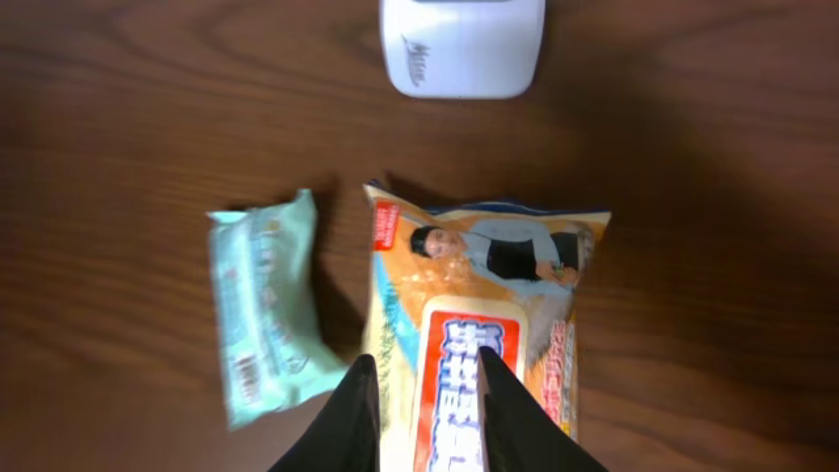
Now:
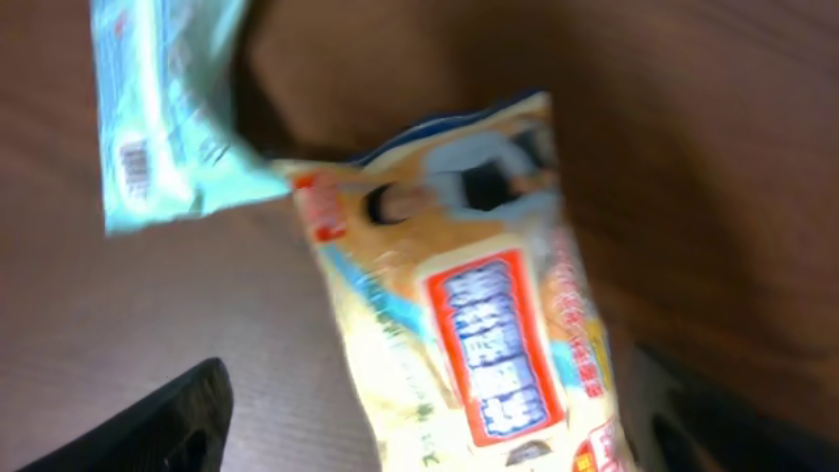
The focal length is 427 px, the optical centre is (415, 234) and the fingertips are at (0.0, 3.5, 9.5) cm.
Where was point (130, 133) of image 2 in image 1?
[242, 351]
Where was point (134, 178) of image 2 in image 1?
[246, 387]
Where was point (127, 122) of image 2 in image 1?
[239, 345]
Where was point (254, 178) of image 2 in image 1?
[331, 376]
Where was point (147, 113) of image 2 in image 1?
[251, 338]
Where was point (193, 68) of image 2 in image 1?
[278, 304]
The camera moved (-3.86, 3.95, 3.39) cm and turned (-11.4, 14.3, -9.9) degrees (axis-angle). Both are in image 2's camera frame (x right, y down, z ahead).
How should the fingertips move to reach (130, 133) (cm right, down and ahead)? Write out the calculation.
In image 1: (242, 351)
Lens distortion: small
Corrected for the turn = (242, 351) rotated by (11.4, -14.3, 9.9) degrees = (96, 229)
Shift in y = 229 - 133 = 96 px
Pixels from centre = 229 - 234 = -5 px
Depth = (focal length * move down - pixels from centre * move ahead) / shift = (427 * 3.95 - (-5) * 3.39) / 96 = (1686.65 - (-16.95)) / 96 = 1703.6 / 96 = 17.7 cm
Right of the camera = (x - centre x) * depth / focal length = (130 - 415) * 17.7 / 427 = -11.8 cm
Down from the camera = (y - centre y) * depth / focal length = (133 - 234) * 17.7 / 427 = -4.2 cm
Offset = (right, down, depth) - fingertips = (-11.8, -4.2, 17.7) - (0.0, 3.5, 9.5) = (-11.8, -7.7, 8.2) cm
Is that point where the fingertips would close? no
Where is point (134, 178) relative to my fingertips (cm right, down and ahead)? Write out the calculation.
In image 1: (246, 387)
Lens distortion: small
Corrected for the turn = (246, 387) rotated by (11.4, -14.3, 9.9) degrees = (98, 268)
Shift in y = 268 - 178 = 90 px
Pixels from centre = 268 - 234 = 34 px
Depth = (focal length * move down - pixels from centre * move ahead) / shift = (427 * 3.95 - 34 * 3.39) / 90 = (1686.65 - 115.26) / 90 = 1571.39 / 90 = 17.5 cm
Right of the camera = (x - centre x) * depth / focal length = (134 - 415) * 17.5 / 427 = -11.5 cm
Down from the camera = (y - centre y) * depth / focal length = (178 - 234) * 17.5 / 427 = -2.3 cm
Offset = (right, down, depth) - fingertips = (-11.5, -2.3, 17.5) - (0.0, 3.5, 9.5) = (-11.5, -5.8, 8.0) cm
Is that point where the fingertips would close? no
